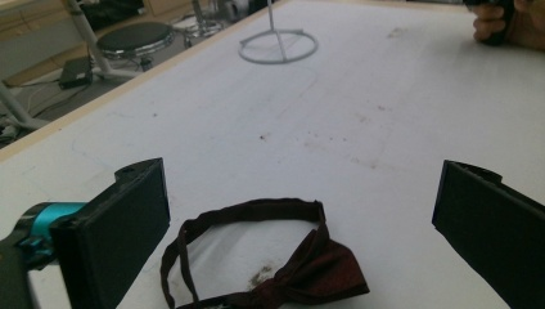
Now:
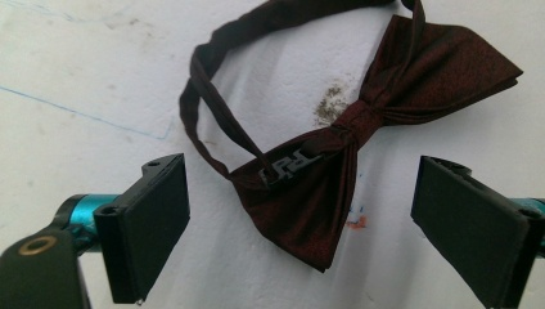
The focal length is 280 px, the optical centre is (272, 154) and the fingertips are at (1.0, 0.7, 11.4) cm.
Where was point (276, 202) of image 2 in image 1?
out of view
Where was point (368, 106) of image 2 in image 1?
[274, 282]
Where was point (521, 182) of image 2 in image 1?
out of view
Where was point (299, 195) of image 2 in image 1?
out of view
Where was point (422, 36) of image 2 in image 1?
[324, 246]
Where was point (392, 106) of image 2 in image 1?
[292, 287]
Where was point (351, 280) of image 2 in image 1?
out of view
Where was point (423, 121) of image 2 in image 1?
[310, 303]
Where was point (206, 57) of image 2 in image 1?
[190, 227]
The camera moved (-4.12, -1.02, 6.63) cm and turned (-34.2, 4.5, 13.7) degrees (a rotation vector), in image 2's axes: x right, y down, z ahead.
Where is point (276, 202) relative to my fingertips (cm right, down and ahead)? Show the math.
Same point in image 1: out of view, so can't triangulate
Depth by eye ≈ 10.5 cm
Right of the camera = (x - centre x) * depth / focal length = (276 - 272) * 10.5 / 280 = 0.1 cm
Down from the camera = (y - centre y) * depth / focal length = (202 - 154) * 10.5 / 280 = 1.8 cm
Offset = (right, down, depth) - fingertips = (0.1, 1.8, 10.5) - (1.0, 0.7, 11.4) = (-0.9, 1.1, -0.9) cm
Is that point where the fingertips would close? yes
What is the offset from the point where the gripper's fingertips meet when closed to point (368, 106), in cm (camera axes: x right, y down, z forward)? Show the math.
Same point in image 1: (274, 282)
Lens distortion: small
Corrected for the turn = (274, 282) rotated by (34.2, -4.5, -13.7) degrees = (261, 107)
Parallax in x = 261 - 368 = -107 px
Pixels from centre = 261 - 272 = -11 px
Depth = (focal length * move right - pixels from centre * move ahead) / parallax = (280 * (-4.12) - (-11) * 6.63) / (-107) = (-1153.6 - (-72.93)) / (-107) = -1080.67 / (-107) = 10.1 cm
Right of the camera = (x - centre x) * depth / focal length = (368 - 272) * 10.1 / 280 = 3.5 cm
Down from the camera = (y - centre y) * depth / focal length = (106 - 154) * 10.1 / 280 = -1.7 cm
Offset = (right, down, depth) - fingertips = (3.5, -1.7, 10.1) - (1.0, 0.7, 11.4) = (2.5, -2.4, -1.3) cm
Is that point where the fingertips would close? no
